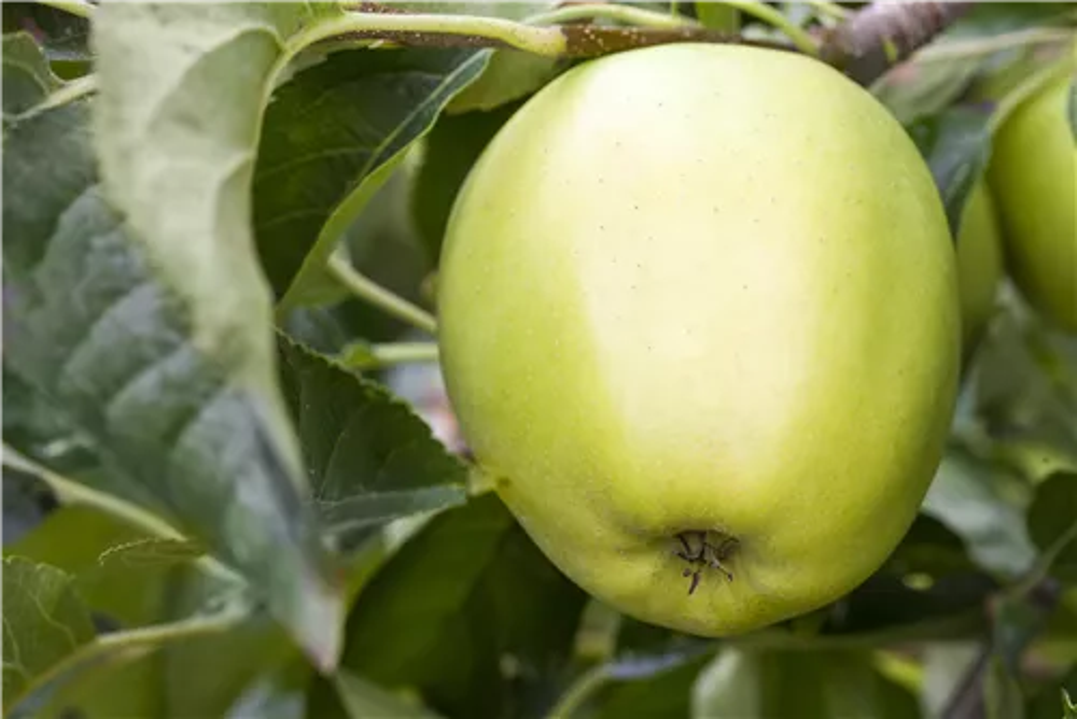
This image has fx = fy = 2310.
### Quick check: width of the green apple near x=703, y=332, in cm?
7.1

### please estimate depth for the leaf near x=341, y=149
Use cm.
35.6

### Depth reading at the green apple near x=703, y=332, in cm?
30.5

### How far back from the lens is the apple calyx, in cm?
32.4

